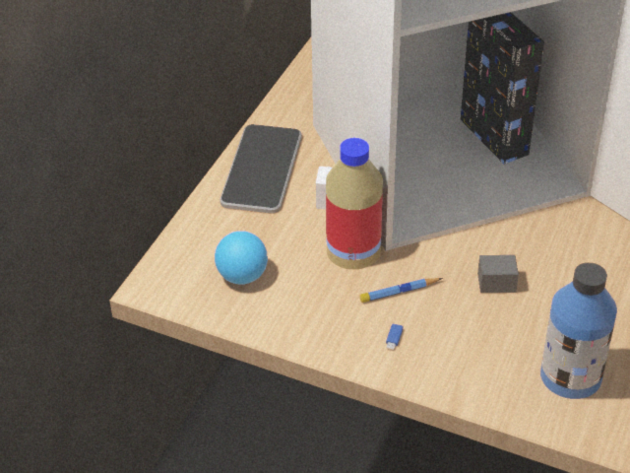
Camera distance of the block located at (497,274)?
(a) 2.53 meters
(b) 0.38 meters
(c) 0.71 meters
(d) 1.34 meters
d
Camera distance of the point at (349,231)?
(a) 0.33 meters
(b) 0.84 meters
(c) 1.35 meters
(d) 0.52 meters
c
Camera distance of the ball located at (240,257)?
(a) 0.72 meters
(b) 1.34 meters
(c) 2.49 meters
b
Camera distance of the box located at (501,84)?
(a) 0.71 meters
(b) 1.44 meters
b
